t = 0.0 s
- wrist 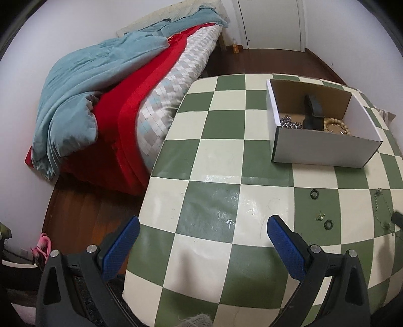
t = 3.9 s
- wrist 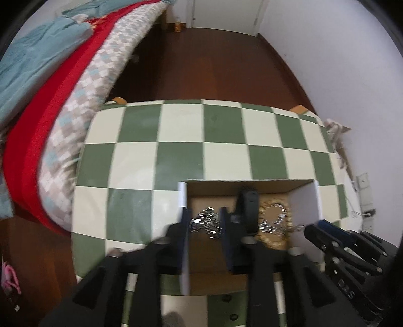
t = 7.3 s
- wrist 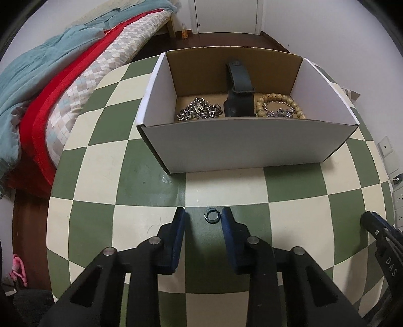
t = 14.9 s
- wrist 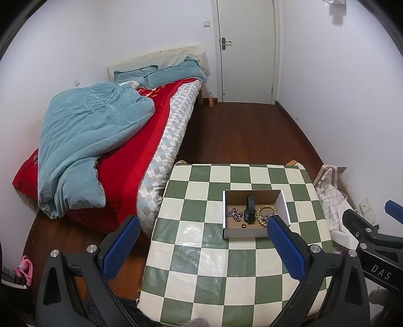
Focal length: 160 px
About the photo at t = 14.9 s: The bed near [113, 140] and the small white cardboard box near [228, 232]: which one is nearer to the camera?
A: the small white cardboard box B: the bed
A
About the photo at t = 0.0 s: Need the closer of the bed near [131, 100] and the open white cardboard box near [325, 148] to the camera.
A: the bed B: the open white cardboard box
B
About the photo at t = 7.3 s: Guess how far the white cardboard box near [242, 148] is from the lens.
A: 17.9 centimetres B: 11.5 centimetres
B
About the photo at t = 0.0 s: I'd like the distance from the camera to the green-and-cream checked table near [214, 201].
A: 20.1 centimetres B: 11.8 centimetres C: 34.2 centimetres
A
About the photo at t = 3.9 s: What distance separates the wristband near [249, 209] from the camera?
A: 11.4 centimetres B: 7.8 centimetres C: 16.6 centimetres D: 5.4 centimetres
C
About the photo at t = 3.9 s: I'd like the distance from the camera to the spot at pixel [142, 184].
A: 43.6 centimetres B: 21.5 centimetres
B
